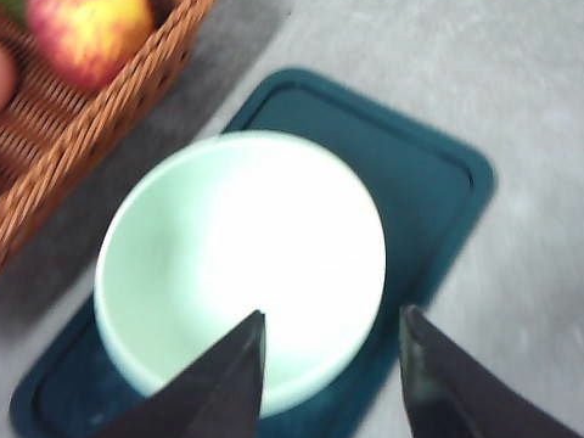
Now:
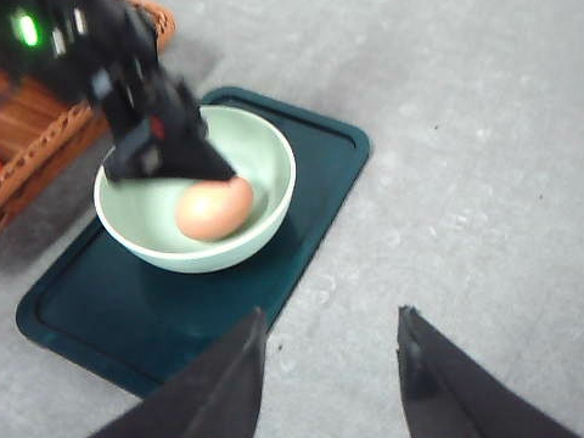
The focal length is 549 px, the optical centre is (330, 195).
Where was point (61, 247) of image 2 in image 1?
[69, 306]
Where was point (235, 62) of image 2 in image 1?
[307, 24]
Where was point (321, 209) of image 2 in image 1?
[415, 285]
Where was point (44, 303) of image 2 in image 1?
[44, 394]
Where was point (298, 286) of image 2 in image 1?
[375, 408]
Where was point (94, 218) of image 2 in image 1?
hidden
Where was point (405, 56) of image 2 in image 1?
[558, 22]
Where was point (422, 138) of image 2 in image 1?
[575, 171]
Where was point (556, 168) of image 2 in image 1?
out of view
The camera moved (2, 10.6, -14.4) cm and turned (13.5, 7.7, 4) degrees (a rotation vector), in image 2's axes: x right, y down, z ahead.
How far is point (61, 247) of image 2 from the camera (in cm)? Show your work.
Match in image 1: (69, 306)
Lens distortion: small
With the camera's turn undone = (69, 306) rotated by (-13.5, -7.7, -4) degrees = (-43, 491)
Shift in y = 491 - 247 = 244 px
Pixels from centre = 491 - 195 = 296 px
Depth = (focal length * move down - pixels from centre * move ahead) / shift = (549 * 10.6 - 296 * (-14.4)) / 244 = (5819.4 - (-4262.4)) / 244 = 10081.8 / 244 = 41.3 cm
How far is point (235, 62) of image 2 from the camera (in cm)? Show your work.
Match in image 1: (307, 24)
Lens distortion: small
With the camera's turn undone = (307, 24) rotated by (-13.5, -7.7, -4) degrees = (227, 162)
Shift in y = 162 - 62 = 100 px
Pixels from centre = 162 - 195 = -33 px
Depth = (focal length * move down - pixels from centre * move ahead) / shift = (549 * 10.6 - (-33) * (-14.4)) / 100 = (5819.4 - 475.2) / 100 = 5344.2 / 100 = 53.4 cm
